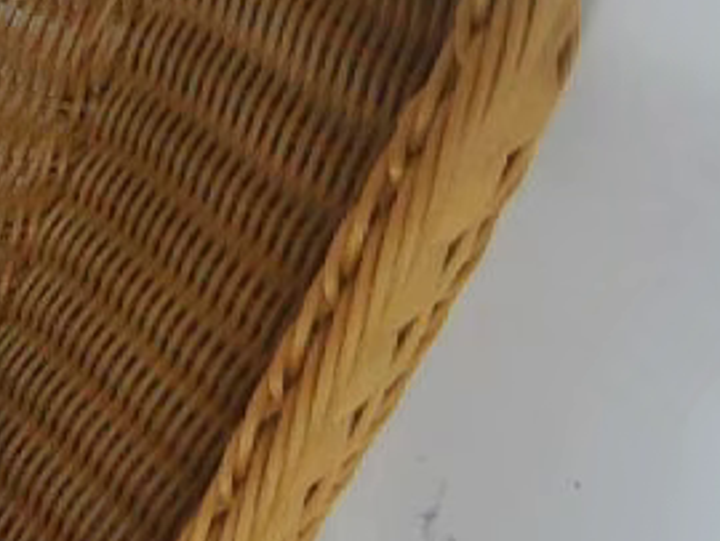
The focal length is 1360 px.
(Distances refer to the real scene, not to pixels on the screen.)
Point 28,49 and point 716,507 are 8 in apart.
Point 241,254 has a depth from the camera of 14 in.
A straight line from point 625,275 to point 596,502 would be 2 in long.
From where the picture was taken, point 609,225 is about 12 in away.
